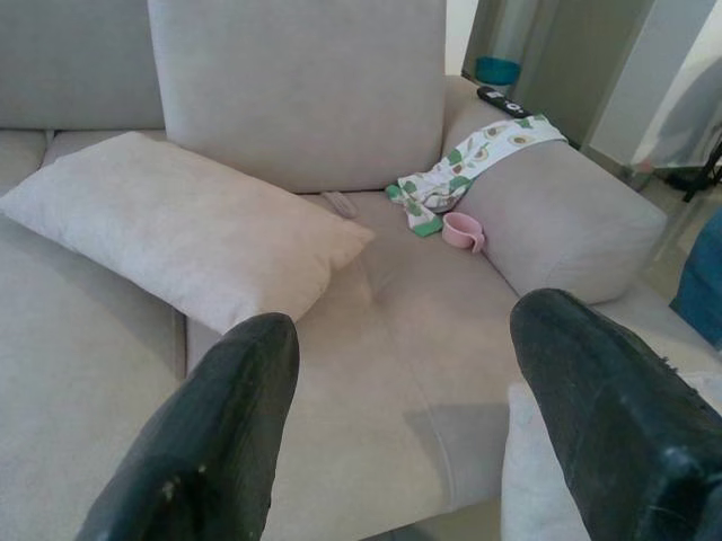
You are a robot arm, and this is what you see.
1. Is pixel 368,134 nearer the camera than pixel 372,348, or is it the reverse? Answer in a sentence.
In this photo, of pixel 368,134 and pixel 372,348, the one closer to the camera is pixel 372,348.
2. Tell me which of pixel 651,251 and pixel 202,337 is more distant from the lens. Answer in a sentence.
Ranking pixel 651,251 and pixel 202,337 by depth, the farther comes out as pixel 651,251.
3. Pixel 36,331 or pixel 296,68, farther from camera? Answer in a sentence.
Of the pair pixel 36,331 and pixel 296,68, the one farther out is pixel 296,68.
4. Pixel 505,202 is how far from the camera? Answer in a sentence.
Seen from the camera, pixel 505,202 lies at a depth of 869 mm.
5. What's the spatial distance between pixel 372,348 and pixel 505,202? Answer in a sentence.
A straight line from pixel 372,348 to pixel 505,202 would be 410 mm long.
